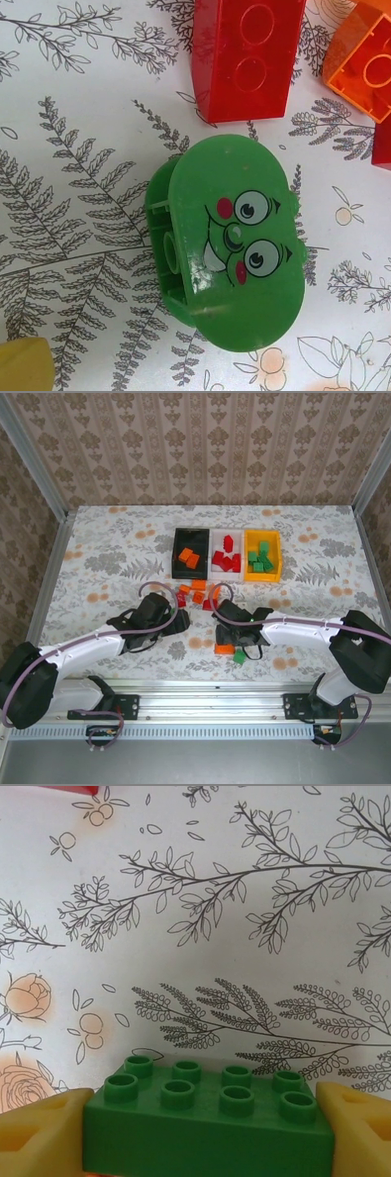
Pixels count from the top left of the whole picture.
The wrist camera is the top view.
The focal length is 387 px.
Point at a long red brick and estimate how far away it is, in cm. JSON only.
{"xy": [248, 42], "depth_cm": 12.7}
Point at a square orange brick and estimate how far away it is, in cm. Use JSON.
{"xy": [380, 67], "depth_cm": 15.3}
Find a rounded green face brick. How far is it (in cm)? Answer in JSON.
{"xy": [233, 241], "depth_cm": 11.0}
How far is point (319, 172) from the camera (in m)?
0.162
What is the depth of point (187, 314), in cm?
13.0
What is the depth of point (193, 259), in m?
0.105
